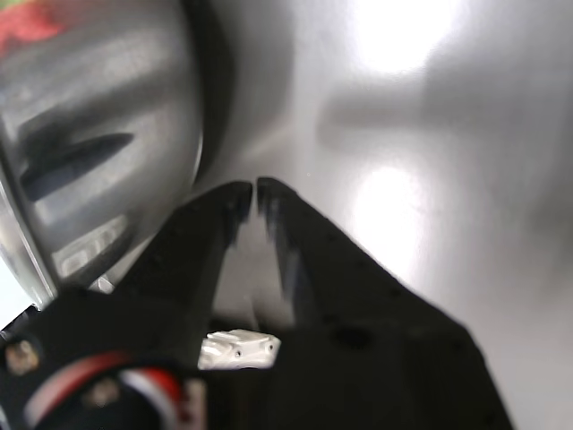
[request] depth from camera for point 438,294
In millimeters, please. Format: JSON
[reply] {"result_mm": 148}
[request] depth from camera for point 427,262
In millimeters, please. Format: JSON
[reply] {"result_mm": 144}
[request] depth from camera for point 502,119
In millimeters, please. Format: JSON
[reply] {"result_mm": 100}
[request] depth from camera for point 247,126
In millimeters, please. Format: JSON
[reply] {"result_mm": 164}
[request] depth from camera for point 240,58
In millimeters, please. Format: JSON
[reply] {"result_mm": 146}
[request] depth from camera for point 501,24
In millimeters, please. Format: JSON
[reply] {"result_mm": 85}
